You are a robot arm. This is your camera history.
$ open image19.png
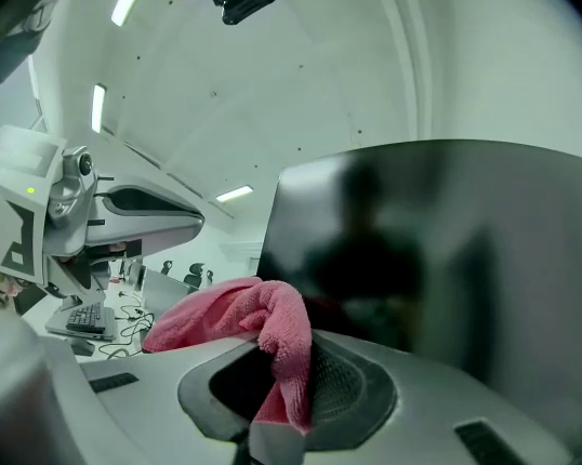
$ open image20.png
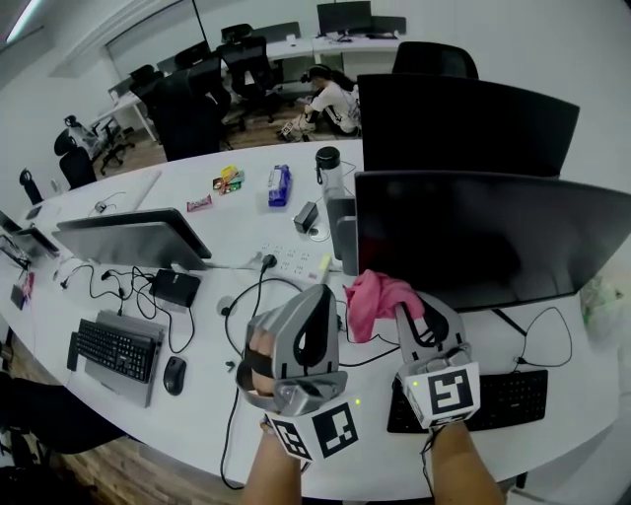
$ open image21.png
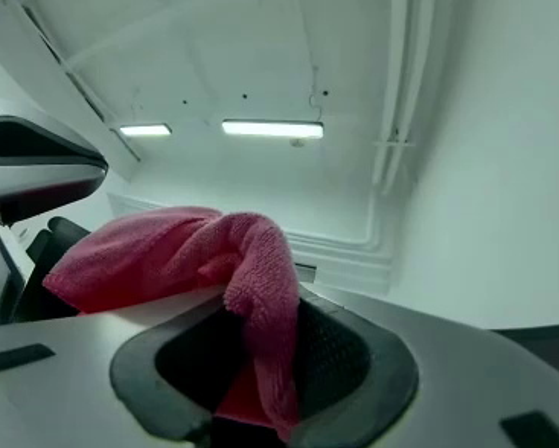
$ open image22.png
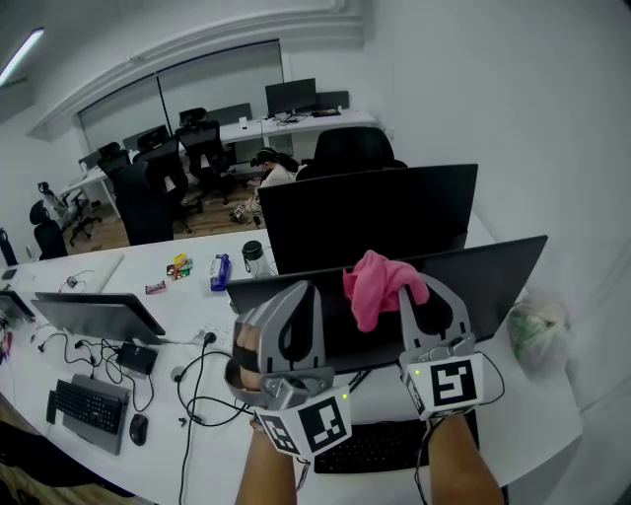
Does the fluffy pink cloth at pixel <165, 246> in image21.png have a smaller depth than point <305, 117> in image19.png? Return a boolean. true
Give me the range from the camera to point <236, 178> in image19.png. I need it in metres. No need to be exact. 3.7
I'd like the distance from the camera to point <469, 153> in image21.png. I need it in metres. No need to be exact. 1.2
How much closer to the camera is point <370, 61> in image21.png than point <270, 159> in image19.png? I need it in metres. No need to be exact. 1.2
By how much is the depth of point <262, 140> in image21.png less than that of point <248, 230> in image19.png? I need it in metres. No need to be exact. 1.6
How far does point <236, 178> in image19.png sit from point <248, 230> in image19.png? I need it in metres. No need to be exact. 1.6
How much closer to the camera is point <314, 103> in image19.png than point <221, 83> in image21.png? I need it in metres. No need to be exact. 0.5
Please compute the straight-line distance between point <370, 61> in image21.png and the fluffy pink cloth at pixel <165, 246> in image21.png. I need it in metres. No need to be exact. 2.4
